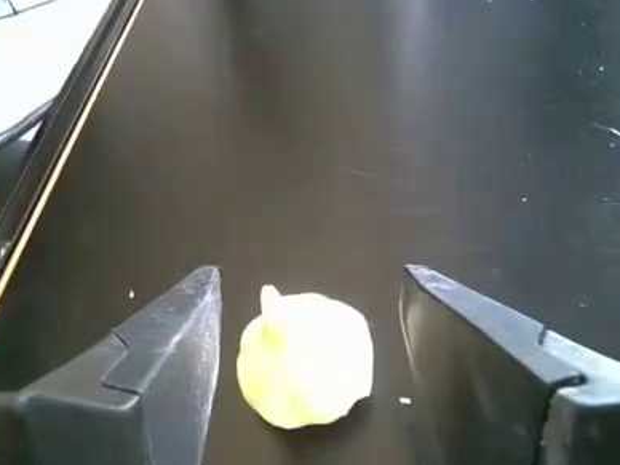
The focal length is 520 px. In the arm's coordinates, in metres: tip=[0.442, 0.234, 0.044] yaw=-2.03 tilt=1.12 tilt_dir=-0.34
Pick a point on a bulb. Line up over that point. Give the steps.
Bulb: pixel (304, 355)
Going straight down, the gripper lands at: (350, 368)
Gap right in the image ≈ -0.011 m
Gap up in the image ≈ 0.002 m
Image right, in the arm's axes = (cos(yaw), sin(yaw)) = (cos(-2.03), sin(-2.03)) = (-0.443, -0.896)
Image up, in the arm's axes = (-sin(yaw), cos(yaw)) = (0.896, -0.443)
Move = gap right × image right + gap up × image up = -0.011 × (-0.443, -0.896) + 0.002 × (0.896, -0.443) = (0.007, 0.009) m
Goal = tip + move = (0.442, 0.234) + (0.007, 0.009) = (0.449, 0.243) m
Length of the move = √(0.007² + 0.009²) = 0.011 m
Lined up already (within 0.02 m)? 0.011 < 0.02, so yes
